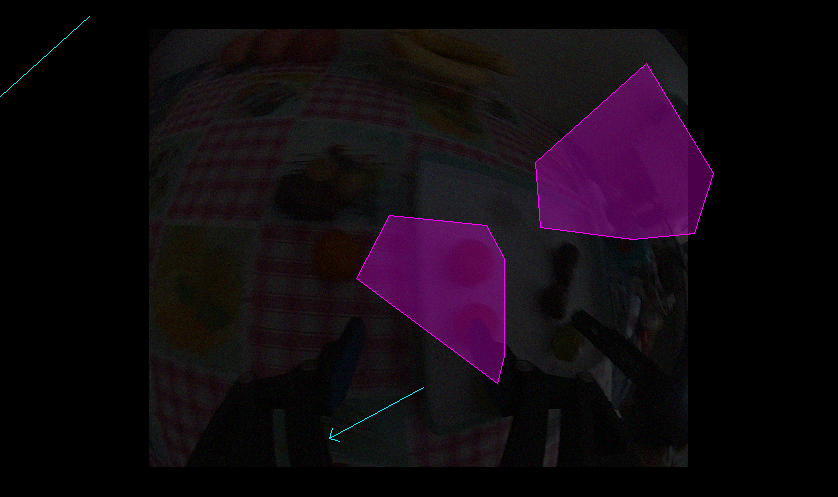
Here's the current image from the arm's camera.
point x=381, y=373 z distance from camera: 14.4 cm
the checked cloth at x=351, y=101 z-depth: 21.7 cm
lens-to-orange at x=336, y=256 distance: 13.5 cm
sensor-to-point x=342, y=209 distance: 17.6 cm
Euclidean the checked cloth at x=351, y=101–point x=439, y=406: 32.5 cm
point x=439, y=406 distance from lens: 14.7 cm
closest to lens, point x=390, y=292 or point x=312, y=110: point x=390, y=292
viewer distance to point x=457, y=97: 27.6 cm
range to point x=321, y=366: 7.2 cm
